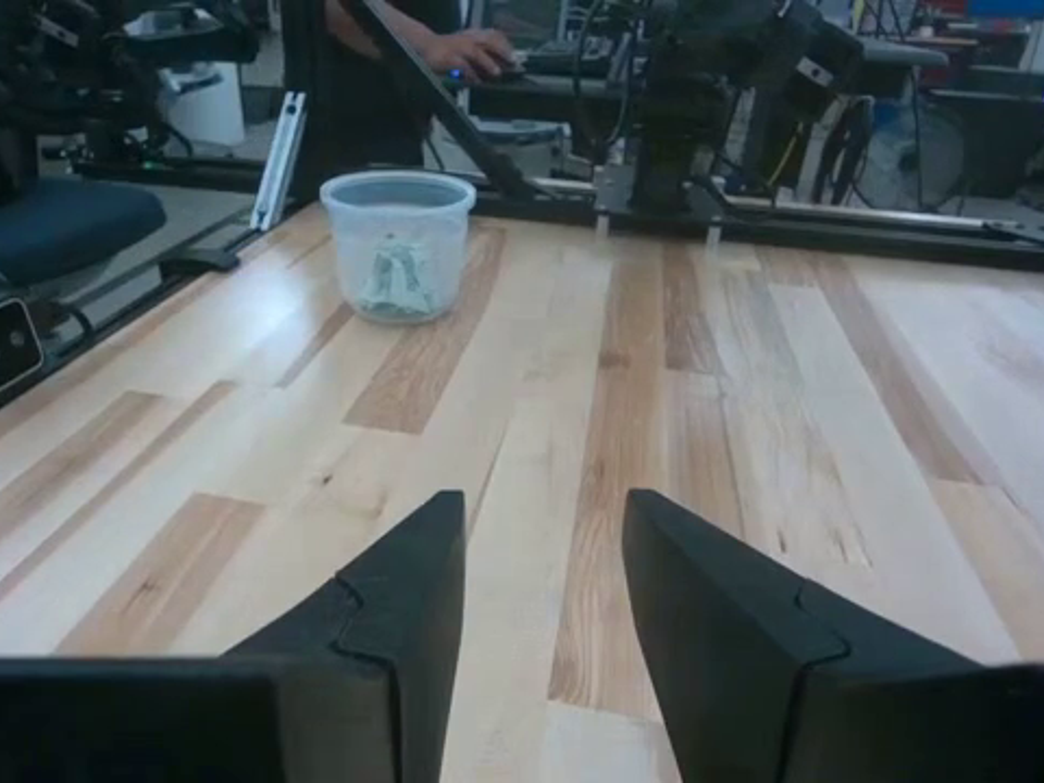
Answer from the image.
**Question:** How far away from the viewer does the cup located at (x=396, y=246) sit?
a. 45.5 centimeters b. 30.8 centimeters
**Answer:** a. 45.5 centimeters

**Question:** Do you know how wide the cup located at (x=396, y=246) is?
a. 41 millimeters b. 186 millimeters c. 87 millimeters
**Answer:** c. 87 millimeters

